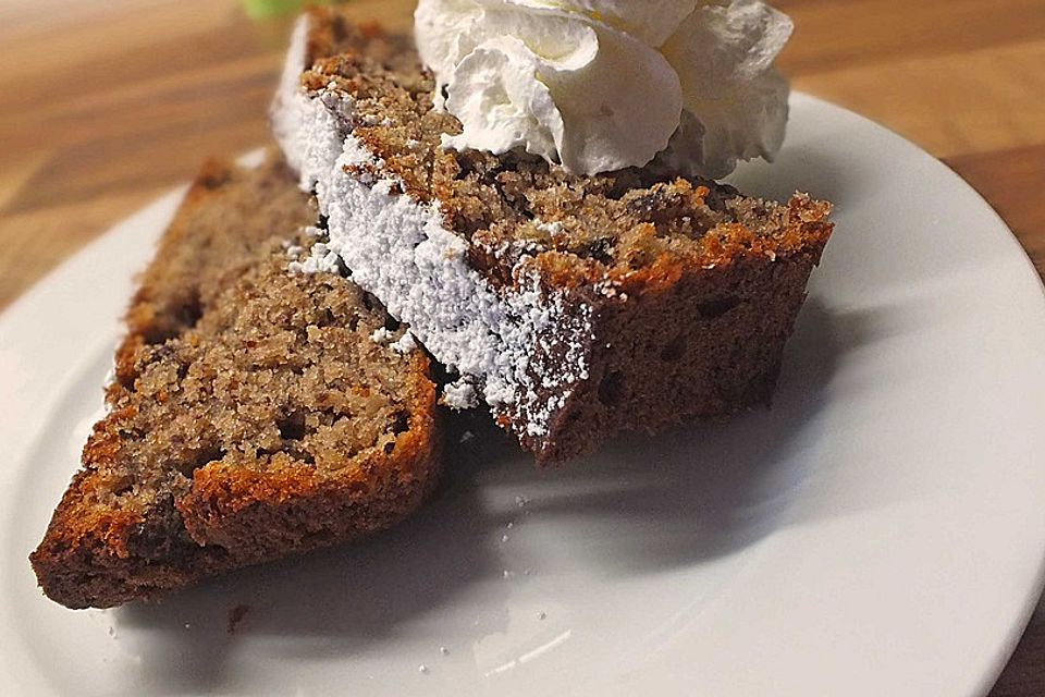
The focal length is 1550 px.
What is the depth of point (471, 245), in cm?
25.7
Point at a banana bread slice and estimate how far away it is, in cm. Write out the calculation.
Position in the image: (543, 255)
Edges: (273, 115), (774, 377)
Size in the image = √((774 - 273)² + (377 - 115)²) = 565 px
Actual size ≈ 9.5 cm
Depth = focal length · actual size / size in the image = 1550 · 9.5 / 565 = 26.1 cm
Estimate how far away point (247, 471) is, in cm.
26.0
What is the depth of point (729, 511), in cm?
25.8
